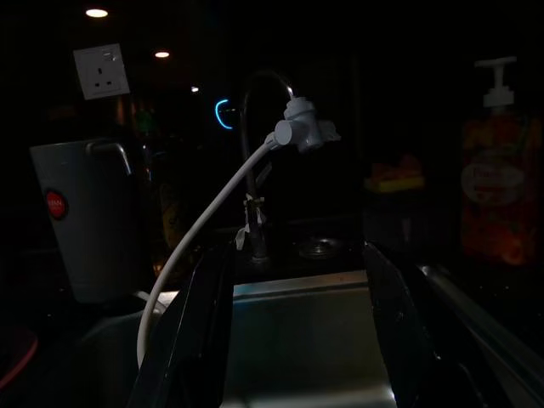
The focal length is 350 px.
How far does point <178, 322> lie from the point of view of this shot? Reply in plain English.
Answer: Point <178, 322> sits about 0.073 m away.
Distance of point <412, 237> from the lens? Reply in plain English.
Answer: It's 0.555 m away.
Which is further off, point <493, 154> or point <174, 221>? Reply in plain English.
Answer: Point <174, 221> is deeper.
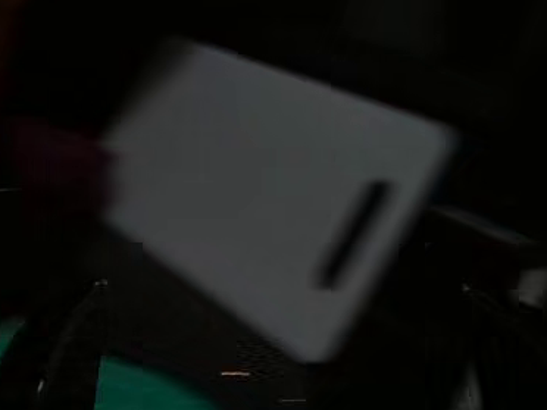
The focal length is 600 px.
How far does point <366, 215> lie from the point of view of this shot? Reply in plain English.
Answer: Point <366, 215> sits about 0.466 m away.
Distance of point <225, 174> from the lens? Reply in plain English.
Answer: It's 0.525 m away.
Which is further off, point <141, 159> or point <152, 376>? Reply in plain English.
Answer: Point <141, 159> is deeper.
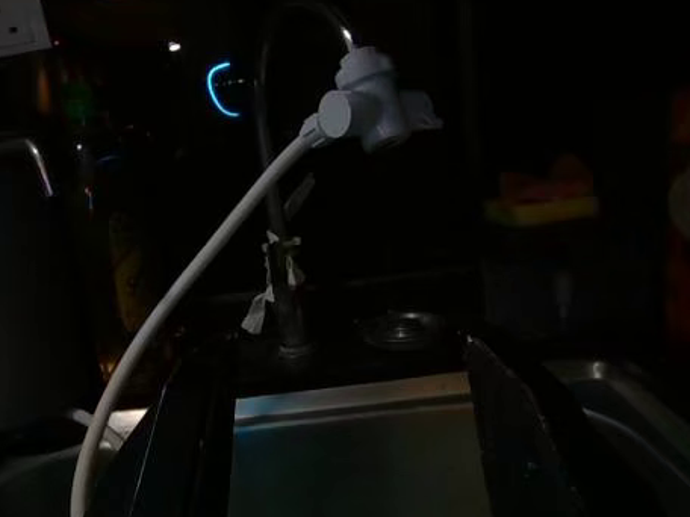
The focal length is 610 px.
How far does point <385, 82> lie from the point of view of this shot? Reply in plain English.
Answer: Point <385, 82> sits about 0.390 m away.
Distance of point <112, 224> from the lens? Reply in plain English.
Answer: It's 0.526 m away.
